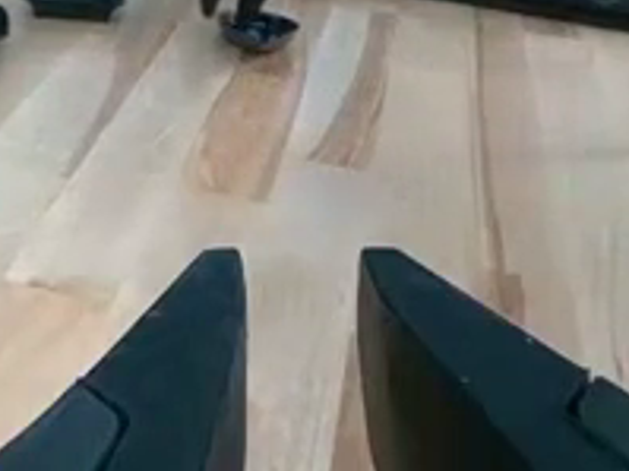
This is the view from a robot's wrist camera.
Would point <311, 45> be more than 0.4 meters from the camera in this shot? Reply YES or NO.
YES
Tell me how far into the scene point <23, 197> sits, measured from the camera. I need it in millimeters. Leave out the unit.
428
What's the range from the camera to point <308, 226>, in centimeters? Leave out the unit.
44.9
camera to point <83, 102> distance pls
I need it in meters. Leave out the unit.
0.512
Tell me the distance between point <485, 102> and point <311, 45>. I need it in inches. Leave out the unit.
4.4
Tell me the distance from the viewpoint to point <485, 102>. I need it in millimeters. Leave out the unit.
590
